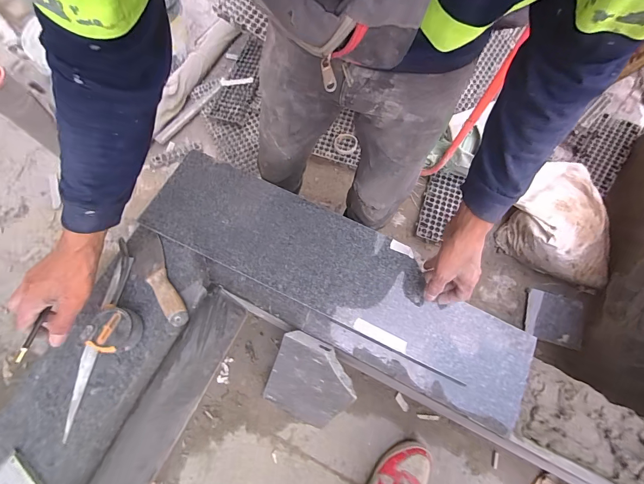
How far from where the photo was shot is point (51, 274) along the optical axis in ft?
1.349

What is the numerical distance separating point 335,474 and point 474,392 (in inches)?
20.76

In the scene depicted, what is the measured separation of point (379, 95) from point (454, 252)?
26.9cm

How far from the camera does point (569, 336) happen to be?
1.122 metres

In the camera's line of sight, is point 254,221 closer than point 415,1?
No

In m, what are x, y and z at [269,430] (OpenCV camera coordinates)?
(-0.141, 0.508, 0.873)

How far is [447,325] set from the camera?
1.818ft

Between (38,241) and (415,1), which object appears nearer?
(415,1)

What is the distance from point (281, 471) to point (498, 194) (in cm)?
85.5

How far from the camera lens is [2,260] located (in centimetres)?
124.7

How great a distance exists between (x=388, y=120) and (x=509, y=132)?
200 mm

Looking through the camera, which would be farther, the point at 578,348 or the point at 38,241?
the point at 38,241

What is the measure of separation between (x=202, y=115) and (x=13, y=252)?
90.8 cm

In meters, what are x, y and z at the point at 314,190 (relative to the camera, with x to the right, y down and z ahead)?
(-0.033, -0.213, 1.343)

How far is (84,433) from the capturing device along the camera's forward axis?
49.2 centimetres

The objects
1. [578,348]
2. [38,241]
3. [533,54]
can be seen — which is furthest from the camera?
[38,241]

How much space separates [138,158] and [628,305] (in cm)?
138.9

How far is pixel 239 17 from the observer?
3.651 feet

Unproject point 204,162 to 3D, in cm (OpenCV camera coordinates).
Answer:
(-22.8, -15.5, 63.0)

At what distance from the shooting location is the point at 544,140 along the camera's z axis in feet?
1.165

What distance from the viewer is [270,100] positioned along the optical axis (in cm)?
59.9

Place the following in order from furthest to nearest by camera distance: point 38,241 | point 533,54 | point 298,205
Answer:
point 38,241 > point 298,205 > point 533,54

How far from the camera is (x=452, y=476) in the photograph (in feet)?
2.850
